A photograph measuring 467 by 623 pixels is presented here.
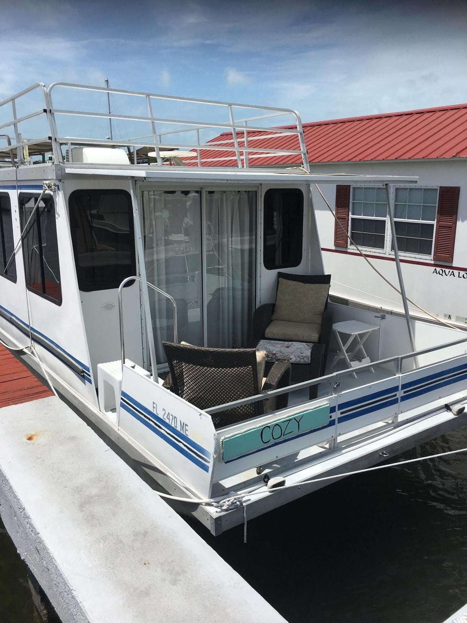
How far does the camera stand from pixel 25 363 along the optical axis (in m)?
6.09

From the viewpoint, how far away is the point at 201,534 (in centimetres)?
400

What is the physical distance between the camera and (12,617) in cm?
380

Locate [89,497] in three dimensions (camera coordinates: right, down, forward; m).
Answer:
(-0.90, 1.16, 3.26)

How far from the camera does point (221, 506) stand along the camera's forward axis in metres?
3.04

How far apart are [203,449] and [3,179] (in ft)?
14.3

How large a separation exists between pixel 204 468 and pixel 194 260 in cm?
282

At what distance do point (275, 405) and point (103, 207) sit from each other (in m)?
2.25

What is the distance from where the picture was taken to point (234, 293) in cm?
587

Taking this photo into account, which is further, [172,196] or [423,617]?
[172,196]

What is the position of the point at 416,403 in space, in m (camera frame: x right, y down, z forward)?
(1.41, 0.71, 4.04)

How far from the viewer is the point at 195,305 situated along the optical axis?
18.3 feet

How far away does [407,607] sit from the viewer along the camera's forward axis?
375 centimetres

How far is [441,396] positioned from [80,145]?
6669mm

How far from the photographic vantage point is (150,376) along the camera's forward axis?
3.97 metres

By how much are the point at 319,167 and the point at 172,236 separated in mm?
6398

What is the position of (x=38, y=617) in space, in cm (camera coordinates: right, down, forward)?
(-141, 222, 379)

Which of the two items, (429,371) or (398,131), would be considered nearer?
(429,371)

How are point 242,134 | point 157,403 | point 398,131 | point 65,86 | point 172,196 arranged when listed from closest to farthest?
point 157,403, point 65,86, point 172,196, point 398,131, point 242,134

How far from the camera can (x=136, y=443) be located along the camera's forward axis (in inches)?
153

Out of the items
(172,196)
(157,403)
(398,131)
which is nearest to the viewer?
(157,403)

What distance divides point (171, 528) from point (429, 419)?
7.44 feet

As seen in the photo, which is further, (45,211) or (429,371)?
(45,211)
